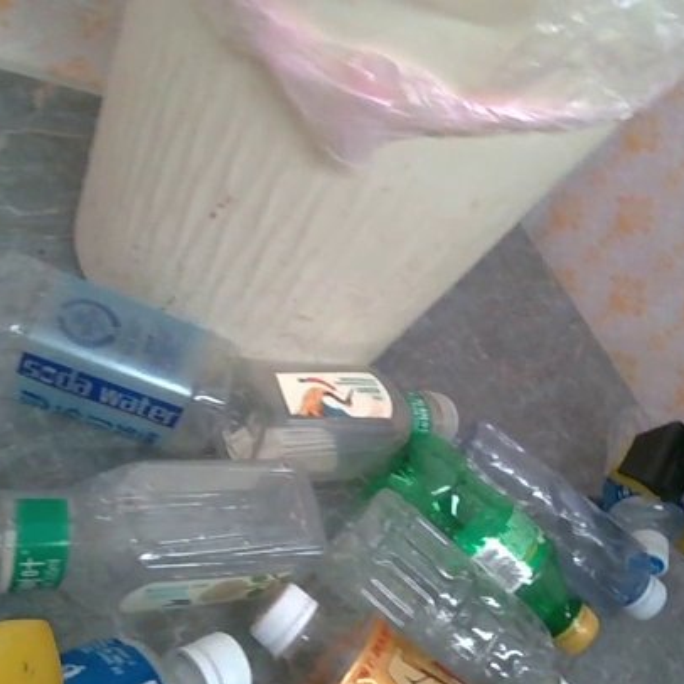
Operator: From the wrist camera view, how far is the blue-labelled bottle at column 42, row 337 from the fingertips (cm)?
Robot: 25.5 centimetres
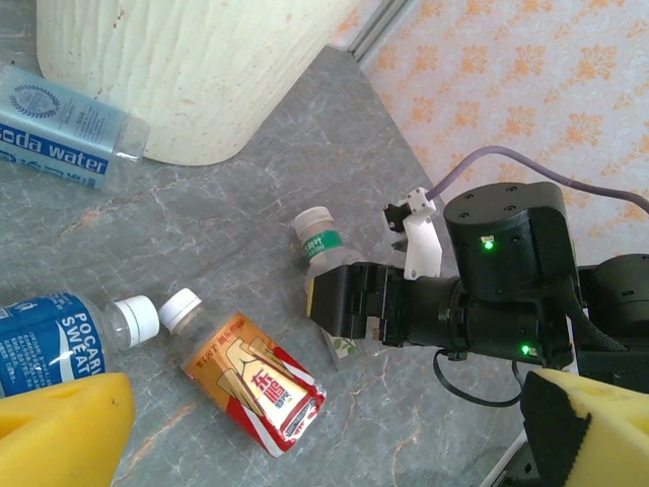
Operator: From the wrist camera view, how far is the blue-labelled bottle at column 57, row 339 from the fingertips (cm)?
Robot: 18.0 centimetres
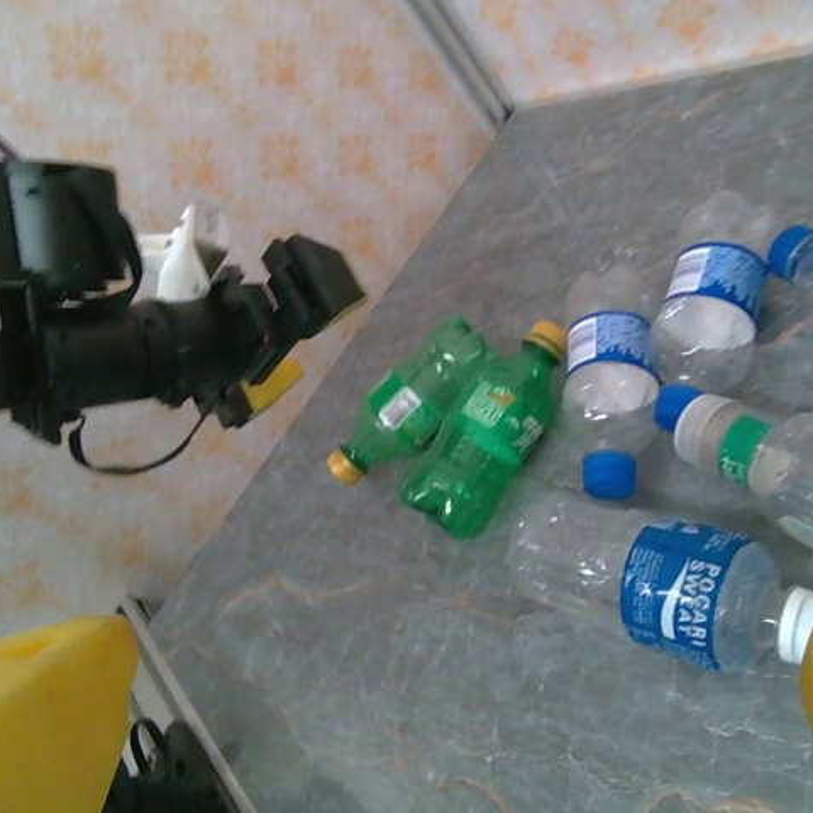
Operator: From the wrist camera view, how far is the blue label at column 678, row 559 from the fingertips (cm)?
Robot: 22.2 centimetres
